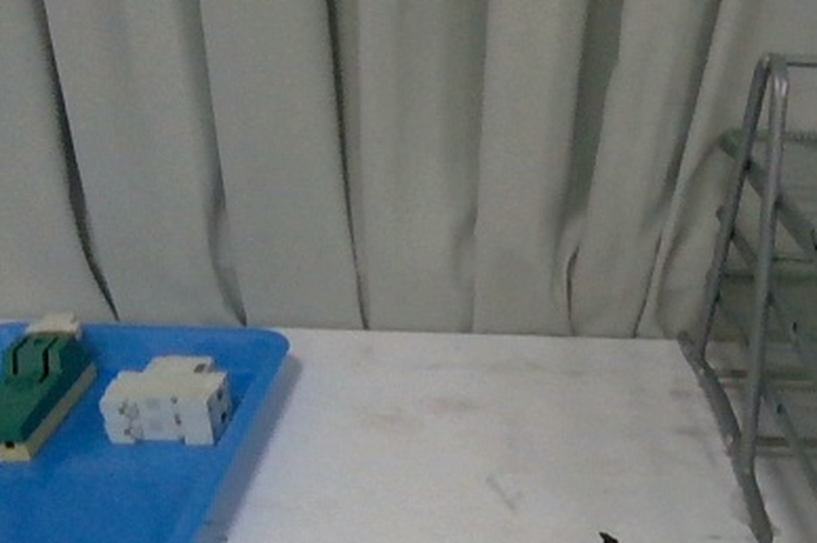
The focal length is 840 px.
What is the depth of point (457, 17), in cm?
57.8
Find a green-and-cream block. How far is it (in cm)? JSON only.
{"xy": [26, 396], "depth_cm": 56.3}
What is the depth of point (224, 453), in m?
0.532
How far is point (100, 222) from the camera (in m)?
0.661
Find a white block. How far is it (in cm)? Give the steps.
Location: (169, 400)
Edge pixels: (104, 397), (230, 401)
Size in pixels = sqrt((230 - 104)^2 + (401 - 397)^2) = 126 px
Real size: about 8.0 cm
Distance = focal length * real size / size in pixels = 840 * 8.0 / 126 = 53.3 cm
